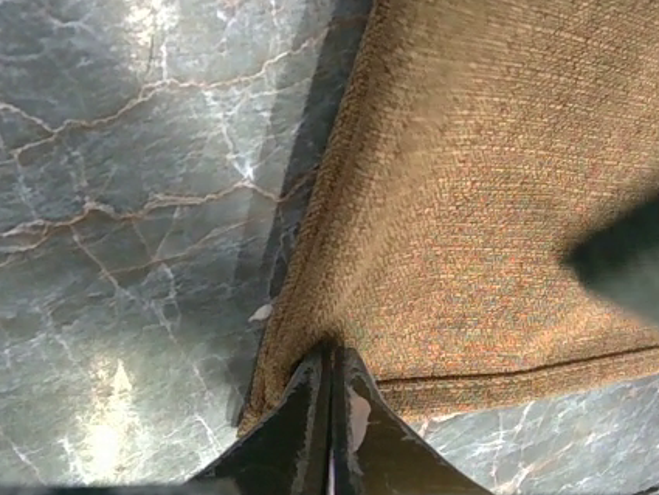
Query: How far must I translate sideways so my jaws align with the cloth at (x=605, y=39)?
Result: 0.057 metres right
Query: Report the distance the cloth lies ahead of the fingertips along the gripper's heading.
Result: 0.045 metres
